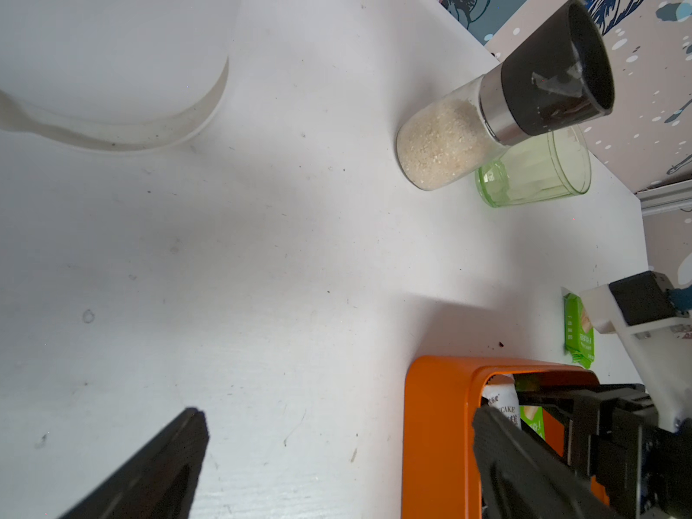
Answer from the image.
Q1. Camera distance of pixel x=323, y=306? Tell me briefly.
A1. It's roughly 19.5 centimeters from the lens.

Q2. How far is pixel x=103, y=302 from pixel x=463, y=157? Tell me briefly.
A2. 23.4 centimeters or so.

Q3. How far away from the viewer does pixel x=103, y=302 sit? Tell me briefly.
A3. It's about 13.4 centimeters away.

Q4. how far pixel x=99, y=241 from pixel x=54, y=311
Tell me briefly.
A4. I'd say 3.3 centimeters.

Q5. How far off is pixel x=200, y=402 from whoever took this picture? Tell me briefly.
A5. The depth is 15.0 centimeters.

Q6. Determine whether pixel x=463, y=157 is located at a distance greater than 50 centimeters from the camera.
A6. No

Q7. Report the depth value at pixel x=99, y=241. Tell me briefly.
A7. Looks like 13.6 centimeters.

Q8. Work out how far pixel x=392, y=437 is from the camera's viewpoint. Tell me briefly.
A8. The camera is 21.1 centimeters from pixel x=392, y=437.

